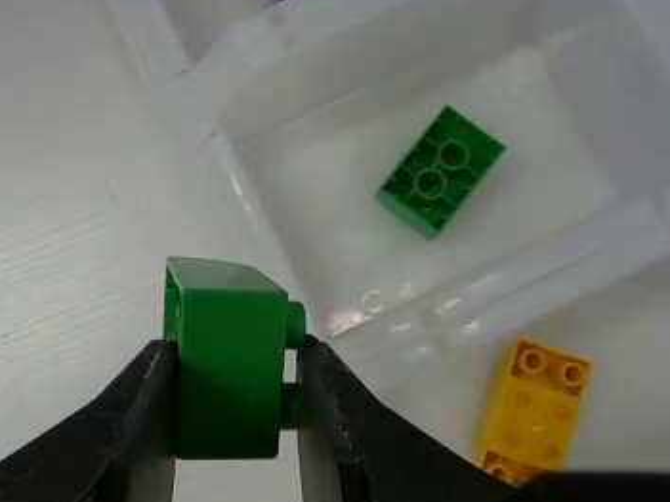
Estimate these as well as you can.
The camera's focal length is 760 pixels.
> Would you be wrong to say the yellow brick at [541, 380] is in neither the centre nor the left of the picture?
no
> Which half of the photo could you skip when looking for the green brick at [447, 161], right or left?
left
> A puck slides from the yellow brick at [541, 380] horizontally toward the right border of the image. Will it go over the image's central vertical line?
no
